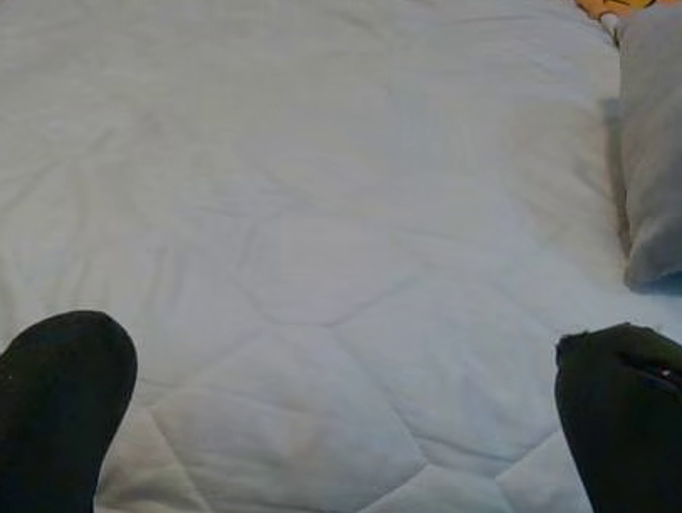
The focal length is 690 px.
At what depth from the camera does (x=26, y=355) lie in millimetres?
81

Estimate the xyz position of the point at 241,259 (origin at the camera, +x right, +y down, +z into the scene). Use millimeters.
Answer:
(-64, 3, 439)

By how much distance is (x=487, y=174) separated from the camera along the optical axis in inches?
21.00

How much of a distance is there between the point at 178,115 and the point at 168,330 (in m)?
0.266

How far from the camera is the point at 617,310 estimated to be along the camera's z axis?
16.36 inches

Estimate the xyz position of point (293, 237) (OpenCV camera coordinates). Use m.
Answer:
(-0.033, -0.012, 0.460)

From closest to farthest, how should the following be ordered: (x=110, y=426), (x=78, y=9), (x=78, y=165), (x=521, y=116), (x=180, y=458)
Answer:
(x=110, y=426) < (x=180, y=458) < (x=78, y=165) < (x=521, y=116) < (x=78, y=9)

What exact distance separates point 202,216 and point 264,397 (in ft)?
0.516

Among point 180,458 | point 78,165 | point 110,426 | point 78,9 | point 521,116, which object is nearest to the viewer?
point 110,426

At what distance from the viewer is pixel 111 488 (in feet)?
1.169

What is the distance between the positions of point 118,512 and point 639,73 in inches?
17.69

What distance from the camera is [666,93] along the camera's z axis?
460 mm

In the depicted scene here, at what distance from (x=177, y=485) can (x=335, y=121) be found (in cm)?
34.6

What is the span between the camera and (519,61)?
0.711 metres

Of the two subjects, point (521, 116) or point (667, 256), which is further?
point (521, 116)

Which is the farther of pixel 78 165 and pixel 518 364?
pixel 78 165

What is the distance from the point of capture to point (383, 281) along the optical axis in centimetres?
43.0

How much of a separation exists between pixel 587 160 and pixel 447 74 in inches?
7.30

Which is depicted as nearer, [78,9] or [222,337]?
[222,337]

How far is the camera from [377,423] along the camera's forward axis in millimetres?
370

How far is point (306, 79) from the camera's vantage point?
0.666 metres

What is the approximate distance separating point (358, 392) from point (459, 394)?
0.055 meters

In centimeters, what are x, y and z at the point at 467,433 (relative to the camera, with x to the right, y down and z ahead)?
(6.7, 9.5, 37.1)
